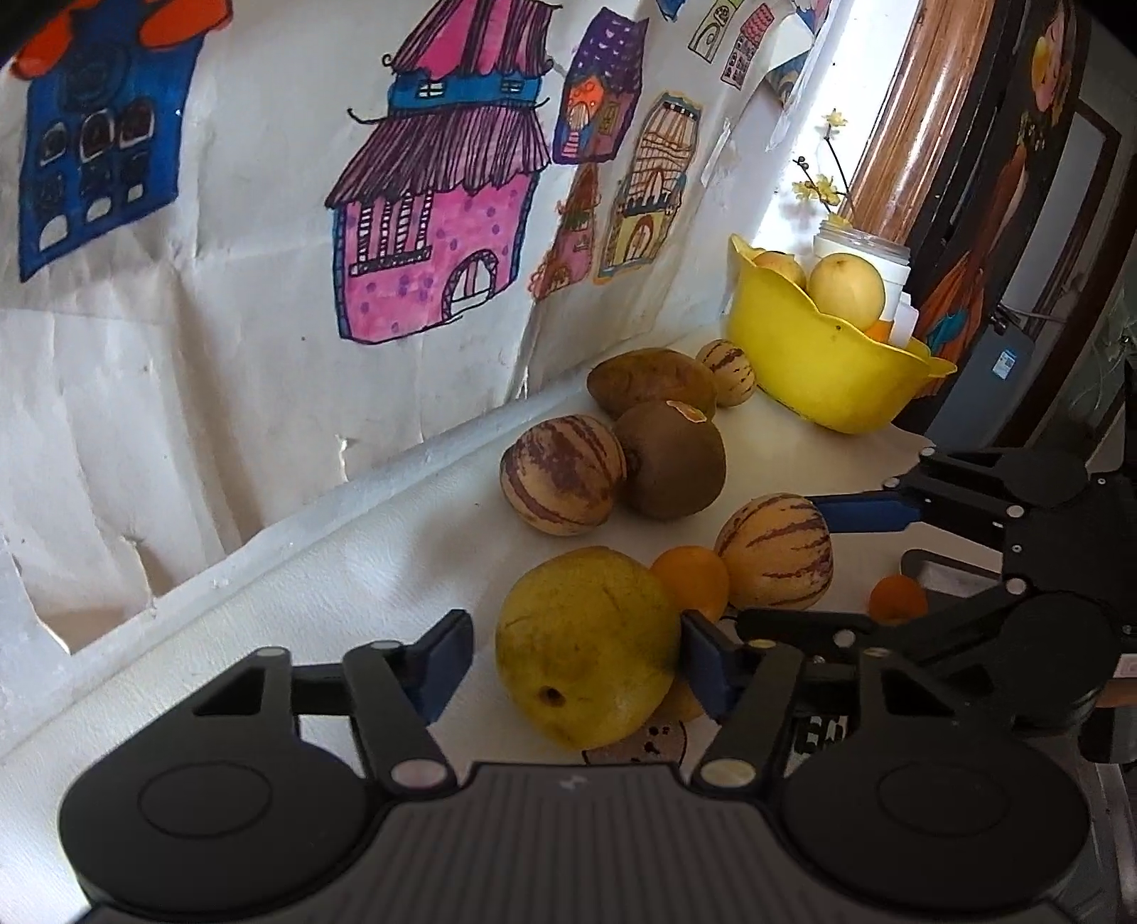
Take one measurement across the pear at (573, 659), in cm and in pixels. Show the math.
Real size ≈ 5.2 cm
Edge pixels: (523, 714), (653, 574)
Apparent size = √((653 - 523)² + (714 - 574)²) = 191 px
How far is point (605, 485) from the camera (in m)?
0.201
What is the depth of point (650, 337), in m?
0.368
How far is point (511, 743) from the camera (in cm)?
14.7
